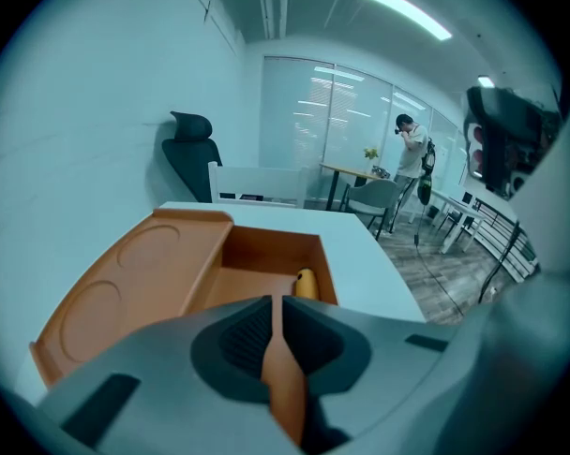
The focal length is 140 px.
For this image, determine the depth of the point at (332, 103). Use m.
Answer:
~1.81 meters.
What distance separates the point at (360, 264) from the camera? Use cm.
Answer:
~23 centimeters.
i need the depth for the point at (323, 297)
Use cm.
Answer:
~14 centimeters.
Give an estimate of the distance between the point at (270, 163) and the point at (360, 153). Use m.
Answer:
~1.64 meters.
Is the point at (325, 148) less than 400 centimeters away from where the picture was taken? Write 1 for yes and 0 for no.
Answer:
1
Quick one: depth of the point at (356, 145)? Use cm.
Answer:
~217 centimeters.
